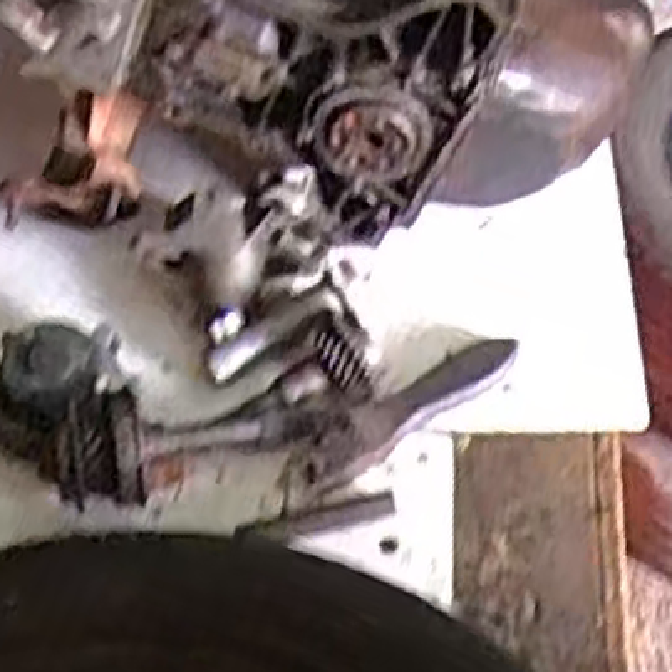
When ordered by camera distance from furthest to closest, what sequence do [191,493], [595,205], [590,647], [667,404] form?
[667,404], [595,205], [191,493], [590,647]

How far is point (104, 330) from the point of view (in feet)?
2.954

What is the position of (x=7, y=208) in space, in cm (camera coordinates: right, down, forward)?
(-25.4, -9.9, 97.2)

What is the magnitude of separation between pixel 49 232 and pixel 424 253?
0.295 m

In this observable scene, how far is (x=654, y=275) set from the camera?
112.3cm

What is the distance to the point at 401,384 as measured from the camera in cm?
86.5

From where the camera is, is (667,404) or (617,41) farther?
(667,404)

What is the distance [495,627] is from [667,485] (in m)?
0.668

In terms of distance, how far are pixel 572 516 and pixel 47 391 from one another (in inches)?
14.04

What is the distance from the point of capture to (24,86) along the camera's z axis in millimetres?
938

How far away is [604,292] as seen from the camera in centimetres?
93.3

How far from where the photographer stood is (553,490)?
83.8cm

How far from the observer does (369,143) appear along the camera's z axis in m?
0.861

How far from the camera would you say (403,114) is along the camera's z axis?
2.740 ft

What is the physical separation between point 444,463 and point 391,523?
0.202ft

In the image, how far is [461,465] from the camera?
0.842 meters

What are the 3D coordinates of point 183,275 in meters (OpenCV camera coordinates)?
(-0.114, -0.046, 0.938)

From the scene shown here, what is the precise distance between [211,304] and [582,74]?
0.317 meters

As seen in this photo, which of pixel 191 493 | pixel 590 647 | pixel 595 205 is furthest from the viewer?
pixel 595 205

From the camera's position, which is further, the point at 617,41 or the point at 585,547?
the point at 617,41

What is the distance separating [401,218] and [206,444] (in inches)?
8.72

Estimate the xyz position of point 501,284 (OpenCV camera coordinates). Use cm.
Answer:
(12.4, -3.9, 92.3)

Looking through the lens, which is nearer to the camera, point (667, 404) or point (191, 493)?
point (191, 493)
